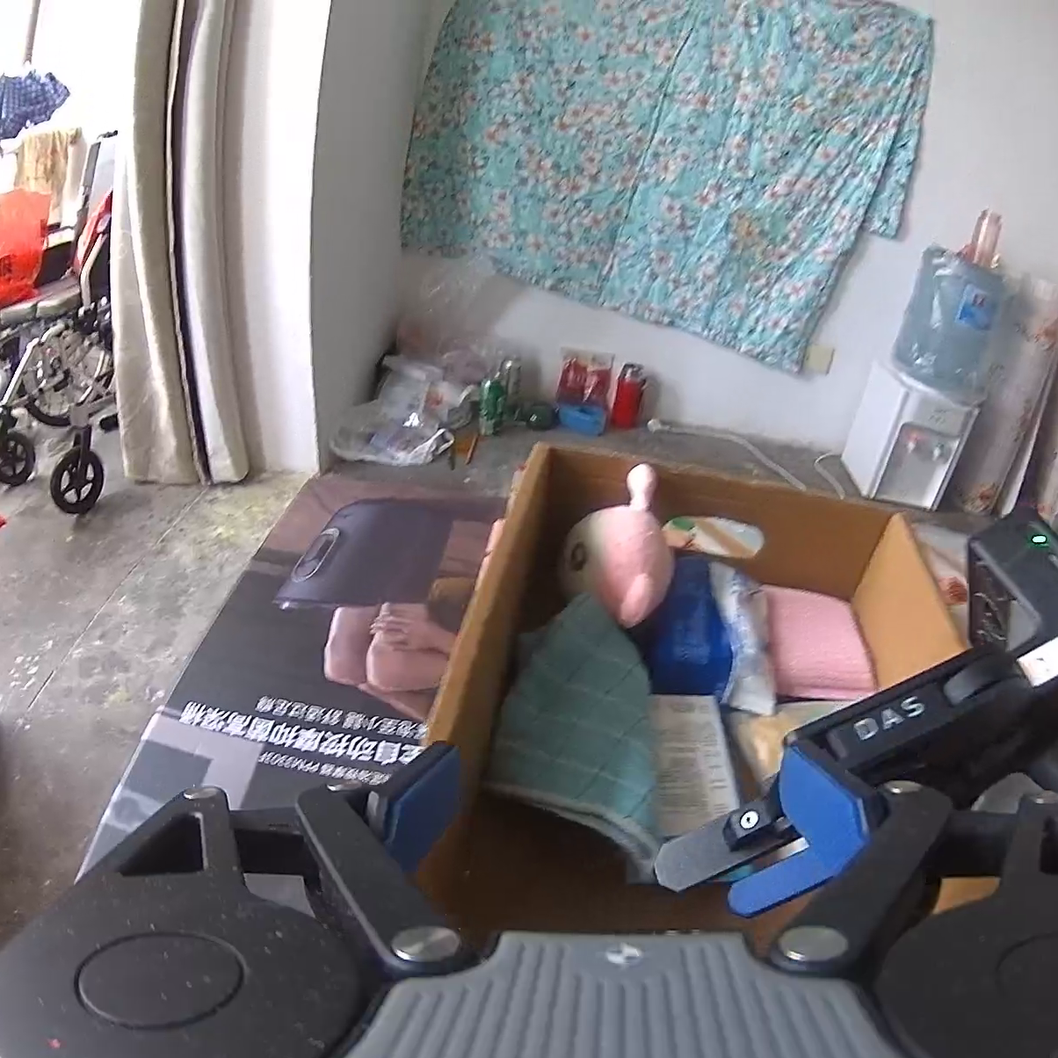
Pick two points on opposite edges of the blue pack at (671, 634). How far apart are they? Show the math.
True span ≈ 6.5 cm
Opposite edges: (636, 645), (724, 620)
Apparent span = sqrt((724 - 636)^2 + (645 - 620)^2) = 91 px
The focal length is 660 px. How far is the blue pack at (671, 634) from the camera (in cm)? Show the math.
Depth = focal length * true span / apparent span = 660 * 6.5 / 91 = 47.1 cm
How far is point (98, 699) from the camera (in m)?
0.870
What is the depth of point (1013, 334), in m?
1.585
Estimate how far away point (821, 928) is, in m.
0.063
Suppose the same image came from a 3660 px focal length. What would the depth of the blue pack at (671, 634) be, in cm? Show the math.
Depth = focal length * true span / apparent span = 3660 * 6.5 / 91 = 261.4 cm
